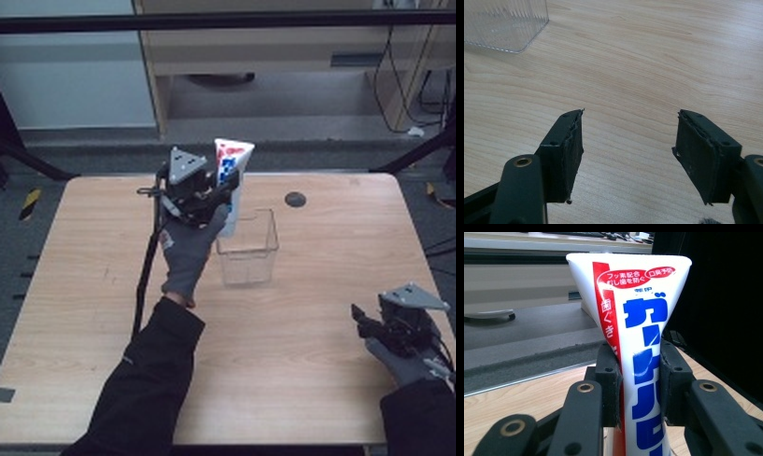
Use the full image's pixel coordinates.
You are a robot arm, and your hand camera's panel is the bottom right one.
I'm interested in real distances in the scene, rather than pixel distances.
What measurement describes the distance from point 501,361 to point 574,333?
0.603 metres

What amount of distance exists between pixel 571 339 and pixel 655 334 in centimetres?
156.7

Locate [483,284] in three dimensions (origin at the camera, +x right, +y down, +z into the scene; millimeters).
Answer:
(-713, -330, 1095)

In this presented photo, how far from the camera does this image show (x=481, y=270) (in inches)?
41.61

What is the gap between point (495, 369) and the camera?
1233 mm

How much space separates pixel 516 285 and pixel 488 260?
0.188 meters

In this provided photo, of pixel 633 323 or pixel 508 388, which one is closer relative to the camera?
pixel 633 323

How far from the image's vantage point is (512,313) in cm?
172.7

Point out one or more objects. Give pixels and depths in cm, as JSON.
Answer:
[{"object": "white toothpaste tube", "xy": [640, 339], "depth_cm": 8.6}]

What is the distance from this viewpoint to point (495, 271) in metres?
1.095

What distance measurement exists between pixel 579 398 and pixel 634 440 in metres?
0.039

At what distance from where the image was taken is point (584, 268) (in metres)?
0.086

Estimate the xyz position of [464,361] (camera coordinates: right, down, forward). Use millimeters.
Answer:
(-931, 108, 1251)

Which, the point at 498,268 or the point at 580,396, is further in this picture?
the point at 498,268

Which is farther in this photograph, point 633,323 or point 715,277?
point 715,277

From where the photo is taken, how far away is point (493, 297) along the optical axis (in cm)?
115.9

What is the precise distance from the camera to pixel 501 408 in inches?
13.71

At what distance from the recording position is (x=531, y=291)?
1.260 meters
